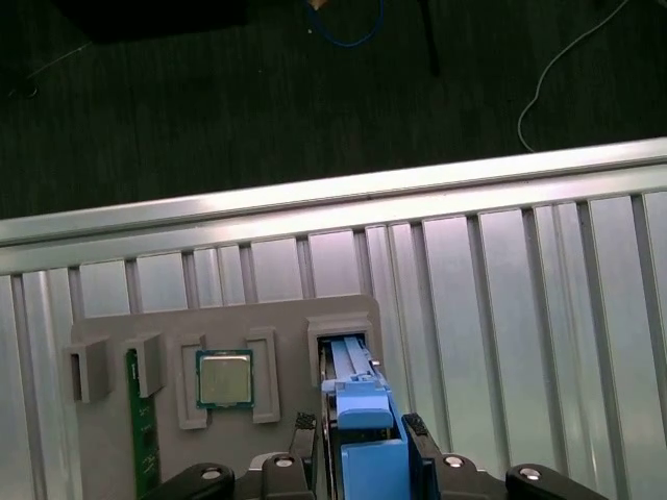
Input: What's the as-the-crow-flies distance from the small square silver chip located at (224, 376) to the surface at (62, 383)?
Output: approx. 0.117 metres
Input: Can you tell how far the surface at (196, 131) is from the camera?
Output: approx. 1.108 metres
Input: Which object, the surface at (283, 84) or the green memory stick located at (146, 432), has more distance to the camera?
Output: the surface at (283, 84)
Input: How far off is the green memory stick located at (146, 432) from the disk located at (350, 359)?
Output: approx. 0.152 metres
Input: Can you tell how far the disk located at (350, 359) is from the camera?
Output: approx. 0.196 metres
